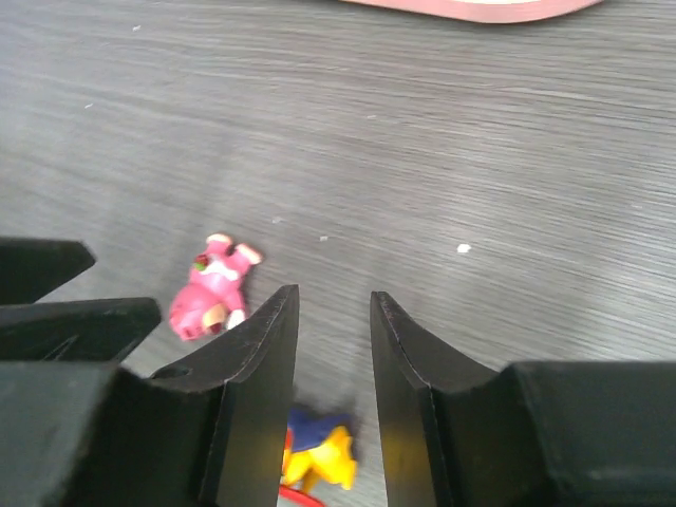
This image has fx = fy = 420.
Which one is deeper in the image, the pink toy at 210,292 or pixel 554,304? Answer: The pink toy at 210,292
how far away is pixel 369,424 from the camera in this shot
Round it. Answer: 22cm
Does pixel 370,372 appear closer to the camera than pixel 118,206 in this picture? Answer: Yes
Please identify which of pixel 660,75 and pixel 204,490 is nearest the camera. Answer: Pixel 204,490
What's the camera depth reading for pixel 307,233? Round it. Answer: 25cm
How far apart are the pink toy at 210,292 and pixel 204,490 in real space, point to point? Round it. Answer: 19cm
What distance is there between pixel 307,233 and pixel 118,206? Round it. Answer: 16cm
